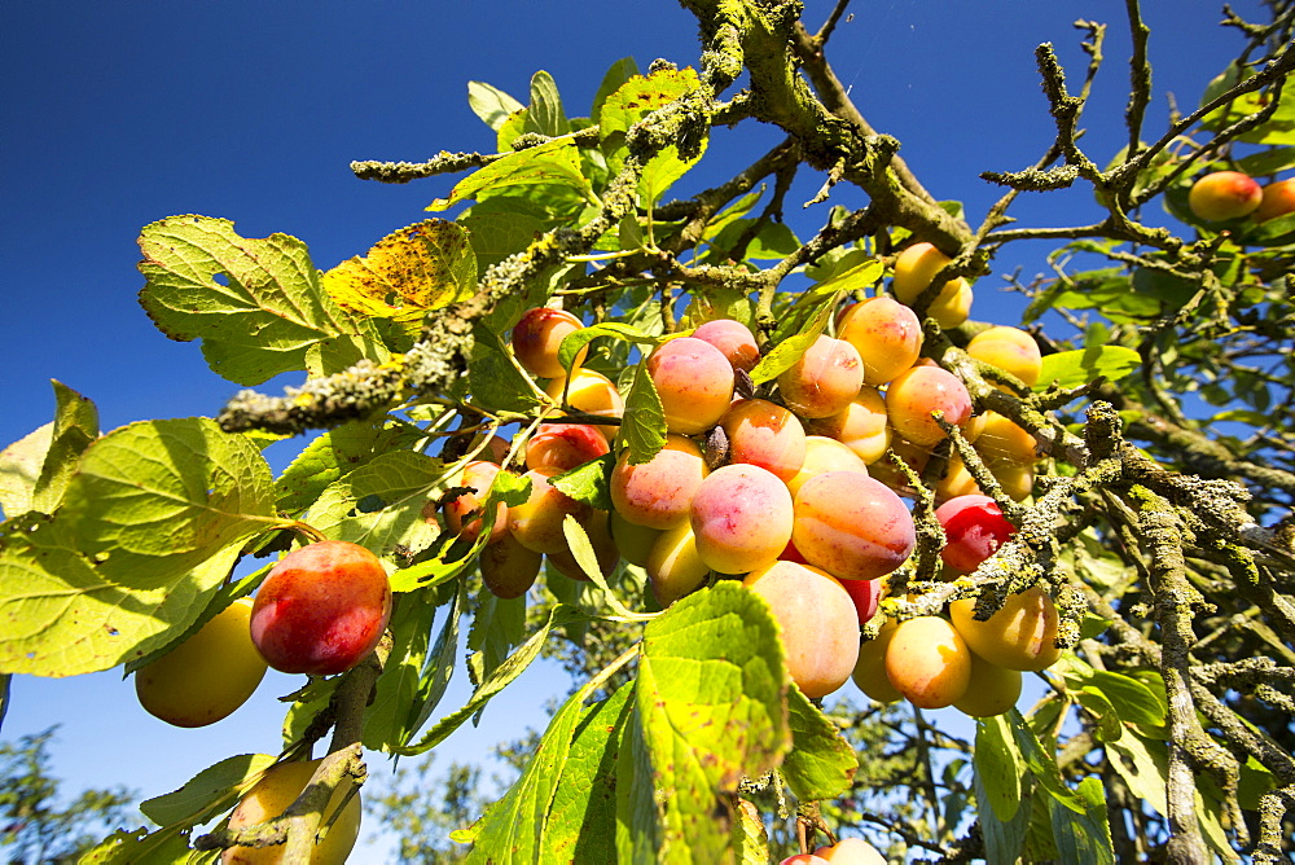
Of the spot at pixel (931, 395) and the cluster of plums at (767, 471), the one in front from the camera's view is the cluster of plums at (767, 471).
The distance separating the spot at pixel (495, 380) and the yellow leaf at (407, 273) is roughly 60 mm.
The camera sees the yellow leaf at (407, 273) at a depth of 236 mm.
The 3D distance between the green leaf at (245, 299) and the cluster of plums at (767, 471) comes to 181 mm.
